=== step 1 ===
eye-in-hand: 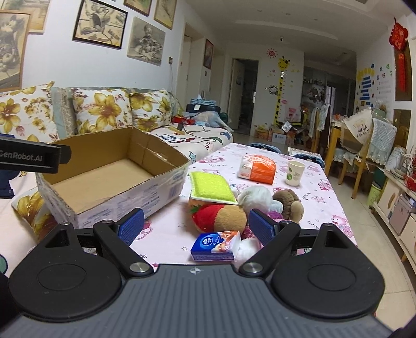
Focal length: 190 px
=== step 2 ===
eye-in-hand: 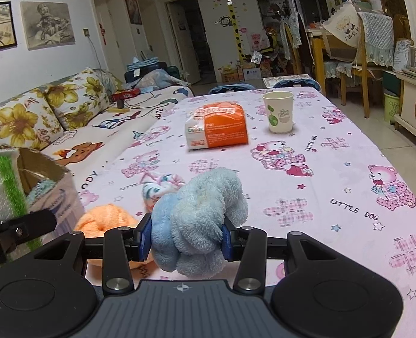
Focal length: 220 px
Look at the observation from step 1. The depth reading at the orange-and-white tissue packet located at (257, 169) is twenty-one inches.
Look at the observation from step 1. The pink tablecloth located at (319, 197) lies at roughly nineteen inches from the camera.
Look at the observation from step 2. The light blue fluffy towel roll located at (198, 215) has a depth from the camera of four inches.
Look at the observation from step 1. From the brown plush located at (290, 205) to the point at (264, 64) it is one hundred forty-seven inches.
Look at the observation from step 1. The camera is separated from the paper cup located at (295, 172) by twenty-one inches.
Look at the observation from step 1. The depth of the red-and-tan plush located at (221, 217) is eleven inches.
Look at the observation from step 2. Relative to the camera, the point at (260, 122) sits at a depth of seventeen inches.
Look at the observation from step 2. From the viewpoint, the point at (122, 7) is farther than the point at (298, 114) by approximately sixty inches.
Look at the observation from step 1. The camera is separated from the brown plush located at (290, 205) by fourteen inches.
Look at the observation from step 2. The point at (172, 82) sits sixty inches from the camera.
